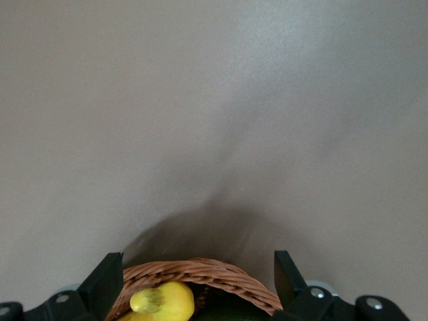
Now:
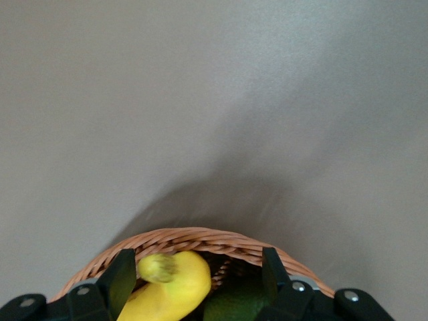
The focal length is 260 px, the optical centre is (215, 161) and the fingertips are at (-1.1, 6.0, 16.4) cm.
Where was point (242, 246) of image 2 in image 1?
[220, 277]
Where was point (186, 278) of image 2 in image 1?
[171, 306]
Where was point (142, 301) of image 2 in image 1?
out of view
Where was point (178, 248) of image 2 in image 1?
[165, 279]
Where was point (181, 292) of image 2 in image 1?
[168, 318]
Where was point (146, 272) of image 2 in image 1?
[137, 306]
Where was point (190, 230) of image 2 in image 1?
[176, 263]
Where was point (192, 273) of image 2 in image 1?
[177, 301]
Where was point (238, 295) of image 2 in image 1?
[219, 317]
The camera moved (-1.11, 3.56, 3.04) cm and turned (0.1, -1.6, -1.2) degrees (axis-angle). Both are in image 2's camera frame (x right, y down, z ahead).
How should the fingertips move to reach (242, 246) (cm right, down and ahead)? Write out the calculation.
In image 1: (220, 277)
Lens distortion: small
Without the rotation = (220, 277) rotated by (-0.1, 1.6, 1.2) degrees = (225, 278)
Shift in y = 278 − 246 = 32 px
Pixels from centre = 278 − 161 = 117 px
Depth = (focal length × move down − pixels from centre × move ahead) / shift = (260 × 3.56 − 117 × 3.04) / 32 = (925.6 − 355.68) / 32 = 569.92 / 32 = 17.8 cm
Right of the camera = (x − centre x) × depth / focal length = (242 − 215) × 17.8 / 260 = 1.8 cm
Down from the camera = (y − centre y) × depth / focal length = (246 − 161) × 17.8 / 260 = 5.8 cm
Offset = (right, down, depth) − fingertips = (1.8, 5.8, 17.8) − (-1.1, 6.0, 16.4) = (2.9, -0.2, 1.4) cm
Between the fingers? maybe
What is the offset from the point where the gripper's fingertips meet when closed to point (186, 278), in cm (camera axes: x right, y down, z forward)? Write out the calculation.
In image 1: (171, 306)
Lens distortion: small
Without the rotation = (171, 306) rotated by (-0.1, 1.6, 1.2) degrees = (175, 305)
Shift in y = 305 − 278 = 27 px
Pixels from centre = 305 − 161 = 144 px
Depth = (focal length × move down − pixels from centre × move ahead) / shift = (260 × 3.56 − 144 × 3.04) / 27 = (925.6 − 437.76) / 27 = 487.84 / 27 = 18.1 cm
Right of the camera = (x − centre x) × depth / focal length = (186 − 215) × 18.1 / 260 = -2.0 cm
Down from the camera = (y − centre y) × depth / focal length = (278 − 161) × 18.1 / 260 = 8.1 cm
Offset = (right, down, depth) − fingertips = (-2.0, 8.1, 18.1) − (-1.1, 6.0, 16.4) = (-0.9, 2.1, 1.7) cm
Between the fingers? no
